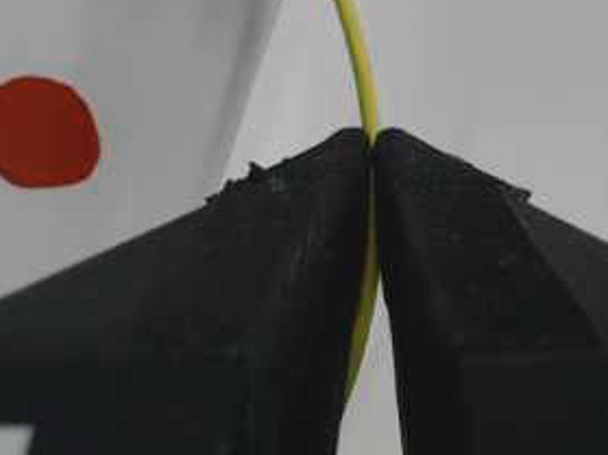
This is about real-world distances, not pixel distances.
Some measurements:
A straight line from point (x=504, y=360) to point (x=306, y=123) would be 13.6cm long.
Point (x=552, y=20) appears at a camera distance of 20.8cm.
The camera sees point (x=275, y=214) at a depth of 11.6cm.
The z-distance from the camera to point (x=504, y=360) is 7.7cm.
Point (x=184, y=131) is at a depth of 18.8cm.
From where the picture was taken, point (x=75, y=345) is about 8.0cm away.
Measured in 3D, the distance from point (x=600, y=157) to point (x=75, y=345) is 14.9cm.
